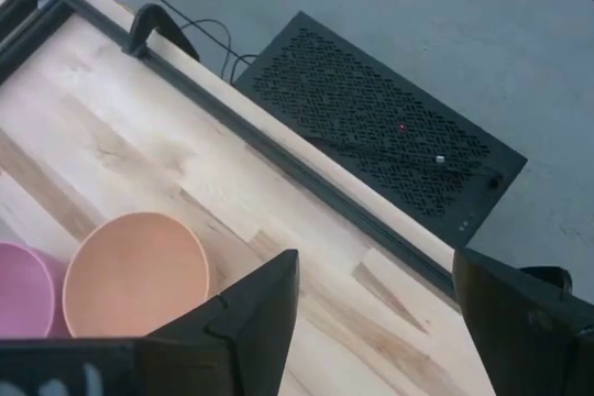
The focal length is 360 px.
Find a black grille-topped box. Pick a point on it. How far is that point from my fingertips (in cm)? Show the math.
Where the fingertips would meet: pixel (377, 260), depth ≈ 10.9 cm
Black grille-topped box: pixel (442, 169), depth ≈ 71.3 cm
Forward = object depth − fingertip depth = 71.3 − 10.9 = 60.4 cm
Right of the fingertips ≈ 19.0 cm
Down from the fingertips ≈ -7.8 cm
Total distance = √(forward² + right² + down²) = √(60.4² + 19.0² + (-7.8)²) = 63.8 cm
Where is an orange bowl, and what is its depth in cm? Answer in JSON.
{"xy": [136, 278], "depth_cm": 42.3}
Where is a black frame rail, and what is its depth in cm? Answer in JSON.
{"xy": [26, 40], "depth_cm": 50.1}
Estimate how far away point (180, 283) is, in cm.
42.0
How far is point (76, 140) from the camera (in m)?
0.472
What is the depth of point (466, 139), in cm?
72.5
